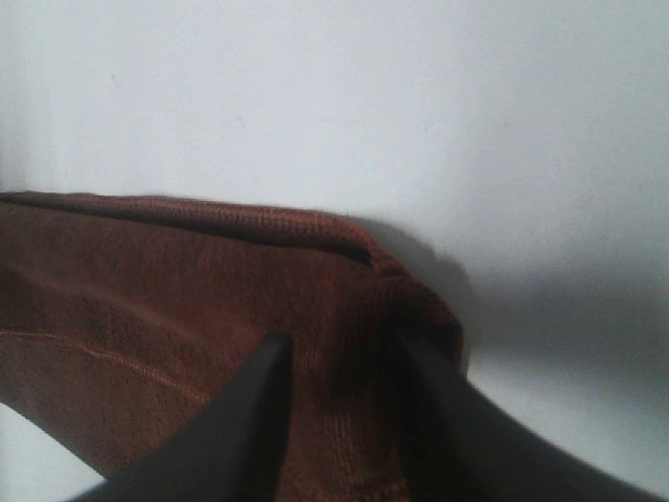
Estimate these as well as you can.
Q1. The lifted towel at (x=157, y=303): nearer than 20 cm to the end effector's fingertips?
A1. Yes.

